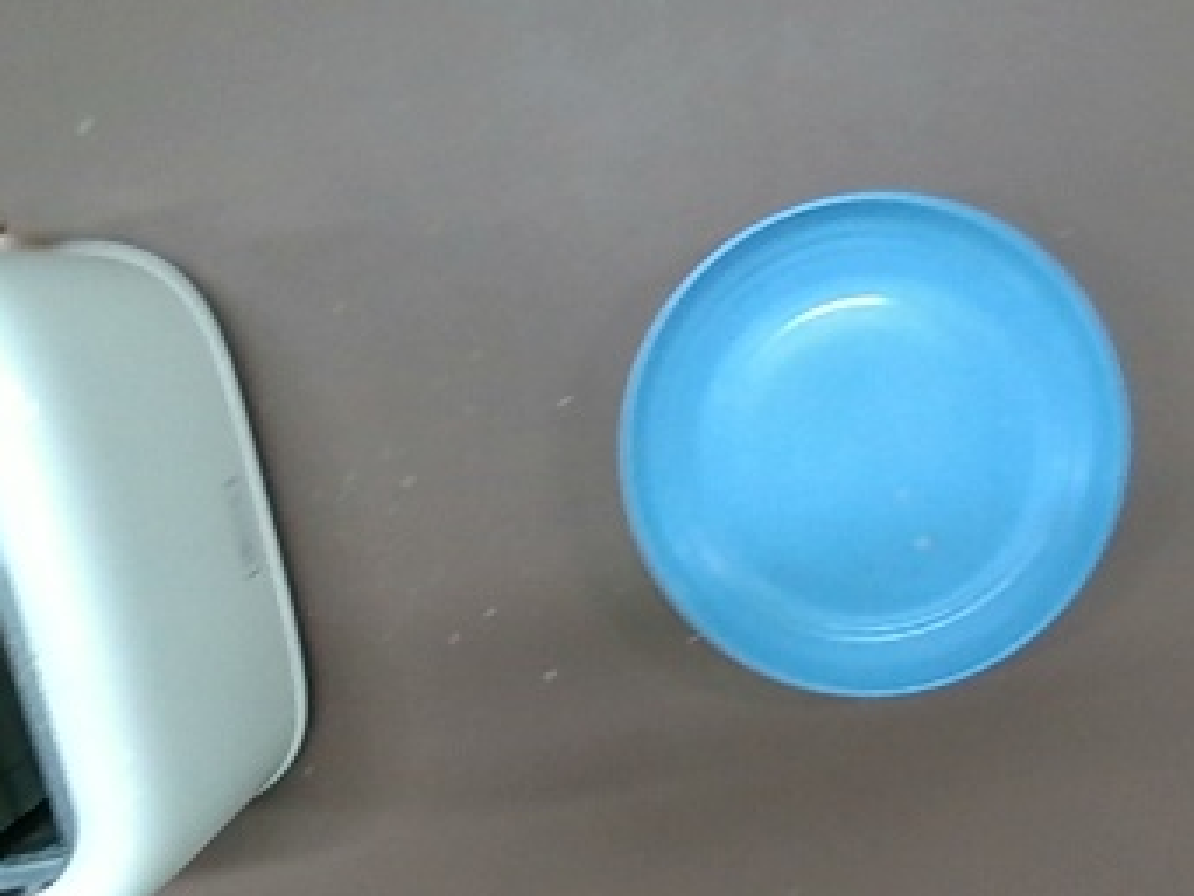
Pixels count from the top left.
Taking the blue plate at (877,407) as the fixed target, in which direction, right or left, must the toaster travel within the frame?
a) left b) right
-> b
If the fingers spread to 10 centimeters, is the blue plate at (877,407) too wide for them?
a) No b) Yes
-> b
